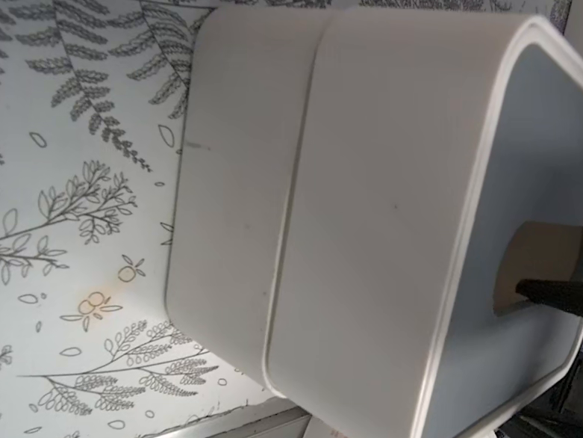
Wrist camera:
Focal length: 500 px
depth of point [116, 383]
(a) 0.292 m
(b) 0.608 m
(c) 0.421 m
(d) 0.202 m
d
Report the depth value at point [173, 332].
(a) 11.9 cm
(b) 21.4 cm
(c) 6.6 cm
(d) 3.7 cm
b
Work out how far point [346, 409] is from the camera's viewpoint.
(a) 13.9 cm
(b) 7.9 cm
a
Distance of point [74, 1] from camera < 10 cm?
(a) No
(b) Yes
a
